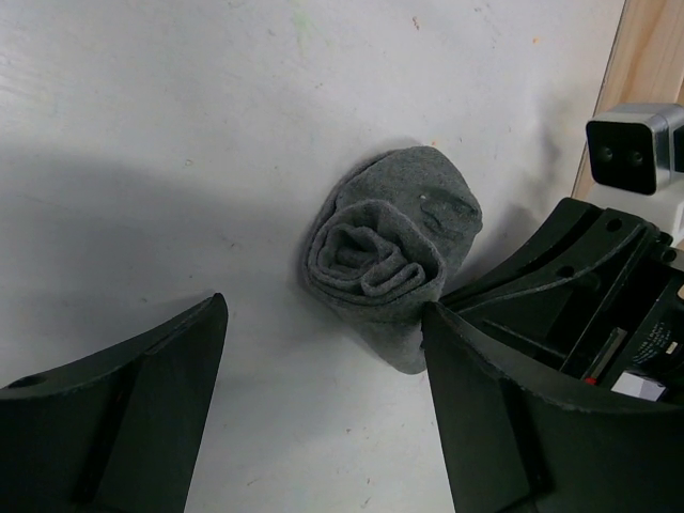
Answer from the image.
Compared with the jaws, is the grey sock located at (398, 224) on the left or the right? Right
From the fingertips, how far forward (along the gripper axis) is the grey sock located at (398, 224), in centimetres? Roughly 3.3 centimetres
